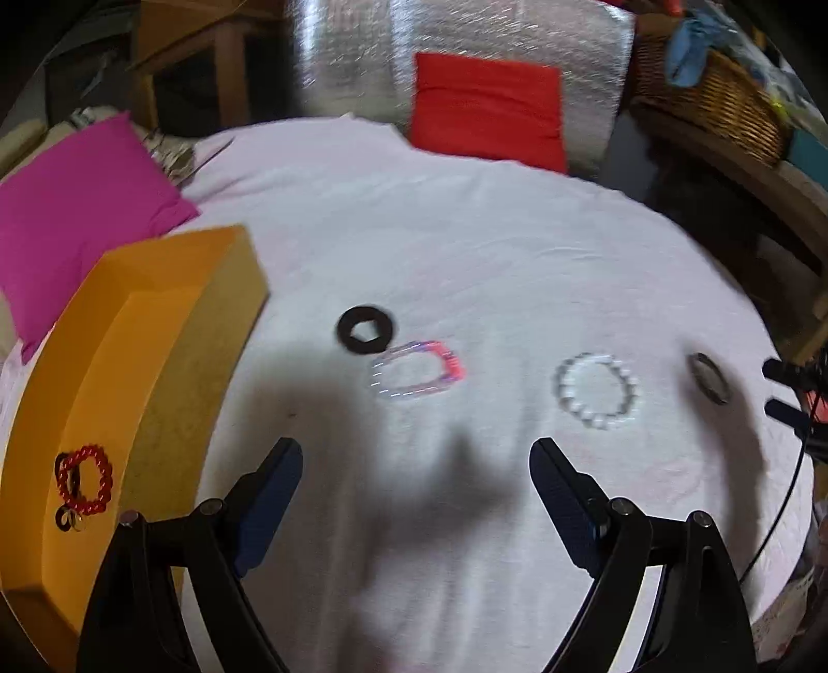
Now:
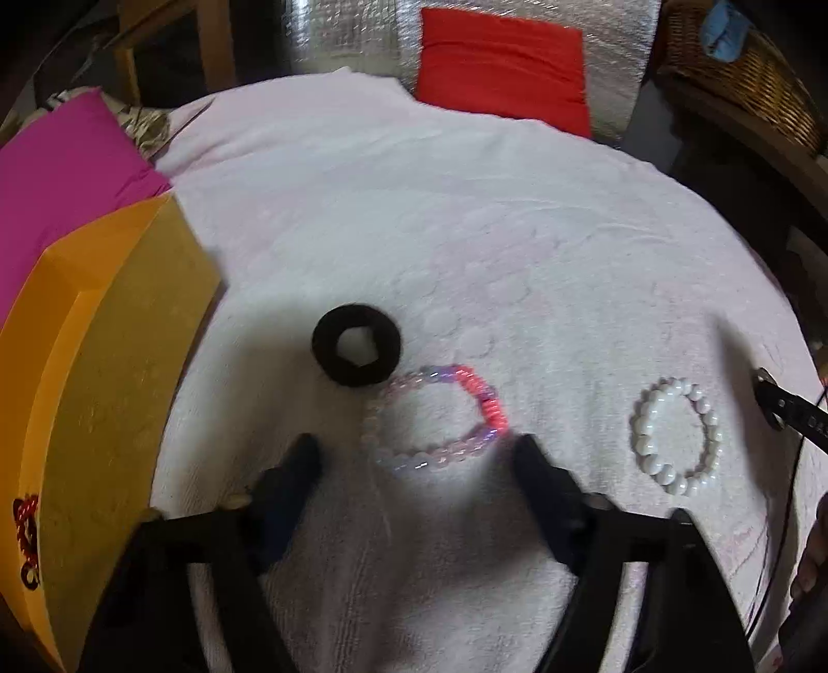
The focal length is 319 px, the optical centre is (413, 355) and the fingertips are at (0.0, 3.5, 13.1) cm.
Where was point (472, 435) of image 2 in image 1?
[439, 380]
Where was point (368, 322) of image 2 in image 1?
[373, 317]
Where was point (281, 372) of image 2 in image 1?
[313, 347]
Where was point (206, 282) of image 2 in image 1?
[260, 290]
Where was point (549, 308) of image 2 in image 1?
[497, 307]
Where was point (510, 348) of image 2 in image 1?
[468, 331]
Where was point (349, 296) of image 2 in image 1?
[360, 301]
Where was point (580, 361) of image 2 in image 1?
[517, 339]
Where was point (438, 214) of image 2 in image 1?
[422, 246]
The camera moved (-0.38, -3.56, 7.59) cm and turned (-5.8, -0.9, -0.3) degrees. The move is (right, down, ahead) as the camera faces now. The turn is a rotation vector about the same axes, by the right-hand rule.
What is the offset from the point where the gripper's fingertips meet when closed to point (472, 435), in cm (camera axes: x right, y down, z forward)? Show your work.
Match in image 1: (439, 380)
Lens distortion: small
Corrected for the turn = (439, 380) rotated by (5.8, 0.9, 0.3) degrees = (444, 348)
Shift in y = 348 - 435 = -87 px
Pixels from centre = 348 - 355 = -7 px
Depth = (focal length · move down - pixels from centre · move ahead) / shift = (319 · (-3.56) - (-7) · 7.59) / (-87) = (-1135.64 - (-53.13)) / (-87) = -1082.51 / (-87) = 12.4 cm
Right of the camera = (x - centre x) · depth / focal length = (472 - 413) · 12.4 / 319 = 2.3 cm
Down from the camera = (y - centre y) · depth / focal length = (435 - 355) · 12.4 / 319 = 3.1 cm
From the fingertips = (right, down, depth) - fingertips = (2.3, 3.1, 12.4) - (0.0, 3.5, 13.1) = (2.3, -0.4, -0.7) cm
If I closed now, would that point be between the fingertips? maybe
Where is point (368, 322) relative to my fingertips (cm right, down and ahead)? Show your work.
Match in image 1: (373, 317)
Lens distortion: small
Corrected for the turn = (373, 317) rotated by (5.8, 0.9, 0.3) degrees = (378, 284)
Shift in y = 284 - 322 = -38 px
Pixels from centre = 284 - 355 = -71 px
Depth = (focal length · move down - pixels from centre · move ahead) / shift = (319 · (-3.56) - (-71) · 7.59) / (-38) = (-1135.64 - (-538.89)) / (-38) = -596.75 / (-38) = 15.7 cm
Right of the camera = (x - centre x) · depth / focal length = (368 - 413) · 15.7 / 319 = -2.2 cm
Down from the camera = (y - centre y) · depth / focal length = (322 - 355) · 15.7 / 319 = -1.6 cm
From the fingertips = (right, down, depth) - fingertips = (-2.2, -1.6, 15.7) - (0.0, 3.5, 13.1) = (-2.2, -5.1, 2.6) cm
If I closed now, would that point be between the fingertips? no
